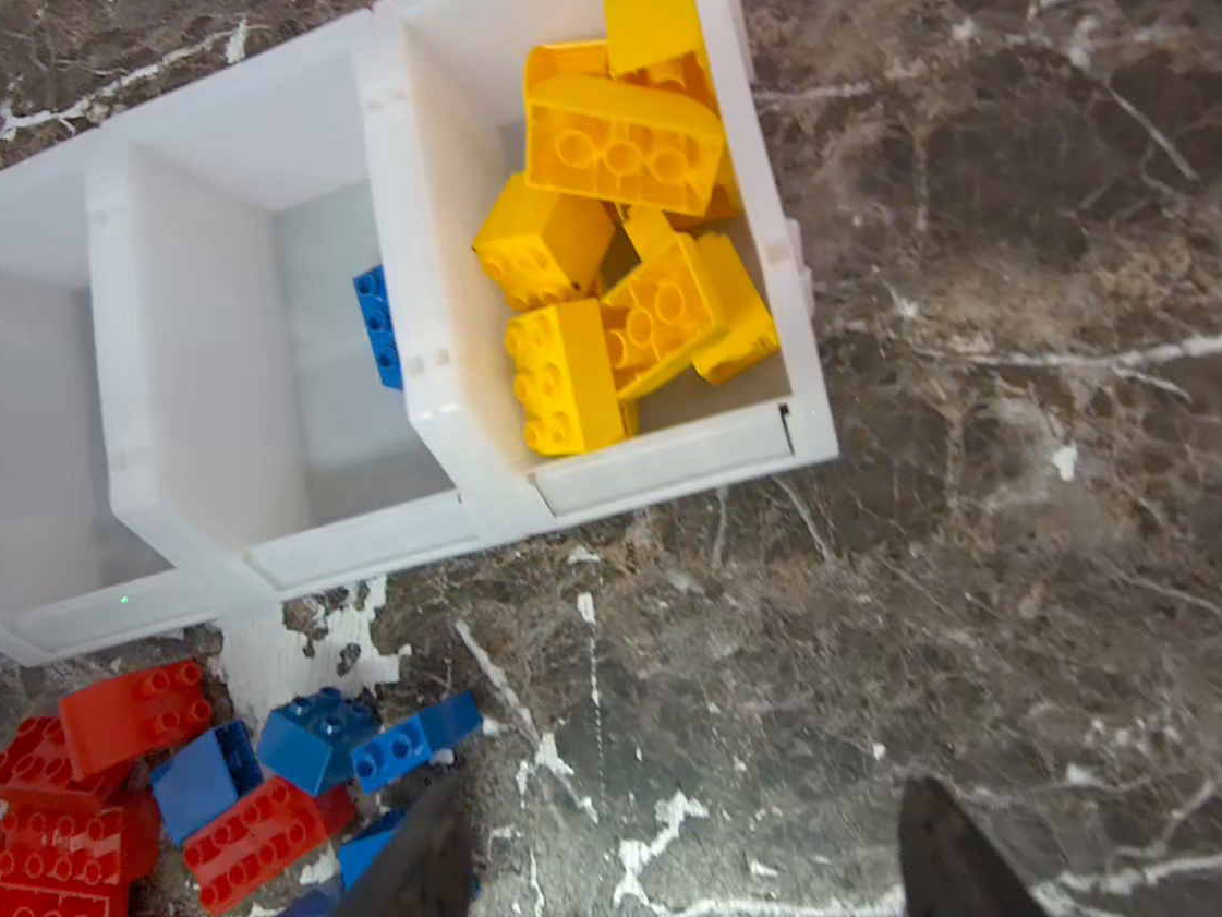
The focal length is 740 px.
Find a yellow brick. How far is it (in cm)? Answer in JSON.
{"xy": [580, 418], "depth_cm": 25.0}
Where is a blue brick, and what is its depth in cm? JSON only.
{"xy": [318, 726], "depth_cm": 29.2}
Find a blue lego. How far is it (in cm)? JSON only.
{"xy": [384, 759], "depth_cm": 27.1}
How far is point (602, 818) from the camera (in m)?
0.289
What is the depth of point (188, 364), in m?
0.280
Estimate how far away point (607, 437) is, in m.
0.258
